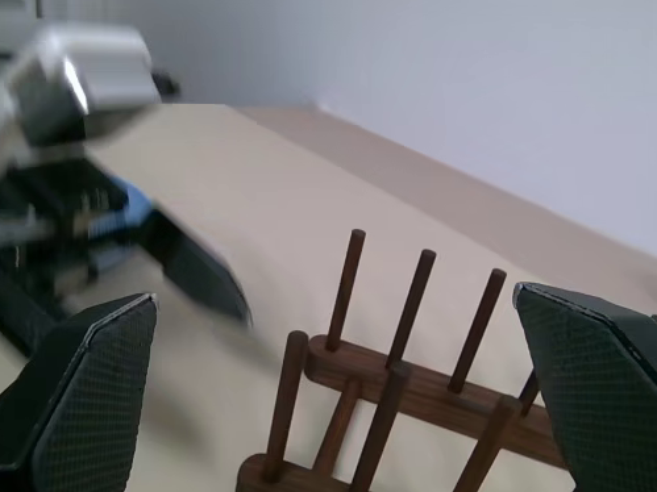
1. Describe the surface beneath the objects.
A plain beige tabletop
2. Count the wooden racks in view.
There is one wooden rack.
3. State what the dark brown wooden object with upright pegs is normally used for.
It is normally used for holding dishes such as plates upright.
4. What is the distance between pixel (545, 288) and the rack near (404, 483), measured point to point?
approx. 18.2 cm
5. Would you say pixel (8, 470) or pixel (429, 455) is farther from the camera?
pixel (429, 455)
